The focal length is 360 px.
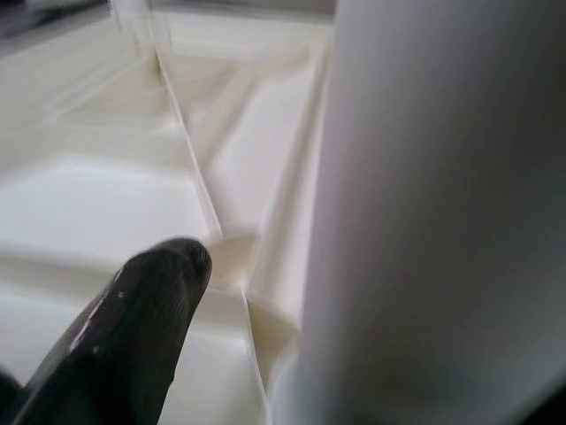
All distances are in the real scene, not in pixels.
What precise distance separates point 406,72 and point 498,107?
0.42 inches

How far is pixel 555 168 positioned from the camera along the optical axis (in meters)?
0.041

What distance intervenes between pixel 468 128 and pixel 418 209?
0.012 metres

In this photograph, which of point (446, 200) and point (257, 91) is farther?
point (257, 91)

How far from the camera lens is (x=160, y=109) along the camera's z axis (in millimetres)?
301

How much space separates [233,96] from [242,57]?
0.302ft

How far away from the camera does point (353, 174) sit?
5.0 centimetres

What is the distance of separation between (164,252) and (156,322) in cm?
1.7

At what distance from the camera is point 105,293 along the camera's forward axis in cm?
6.7

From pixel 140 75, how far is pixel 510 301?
1.235 feet

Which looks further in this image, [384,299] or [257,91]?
[257,91]

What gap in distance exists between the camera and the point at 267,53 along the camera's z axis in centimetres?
39.8

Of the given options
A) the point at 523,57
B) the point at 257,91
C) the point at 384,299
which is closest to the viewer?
the point at 523,57

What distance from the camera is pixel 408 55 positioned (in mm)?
40

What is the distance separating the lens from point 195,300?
8.3 cm

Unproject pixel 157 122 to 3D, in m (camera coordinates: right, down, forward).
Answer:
(-0.099, -0.068, 0.283)

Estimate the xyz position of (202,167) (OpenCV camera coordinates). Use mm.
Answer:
(-54, -28, 241)

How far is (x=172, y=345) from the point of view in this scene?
0.070 m

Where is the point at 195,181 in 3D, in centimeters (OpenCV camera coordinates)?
(-5.5, -1.7, 22.8)

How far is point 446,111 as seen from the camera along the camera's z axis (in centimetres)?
4.0

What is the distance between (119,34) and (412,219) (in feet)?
1.546

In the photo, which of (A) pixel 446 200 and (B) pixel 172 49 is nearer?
(A) pixel 446 200

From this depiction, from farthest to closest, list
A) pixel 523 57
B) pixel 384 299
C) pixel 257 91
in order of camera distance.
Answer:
pixel 257 91, pixel 384 299, pixel 523 57
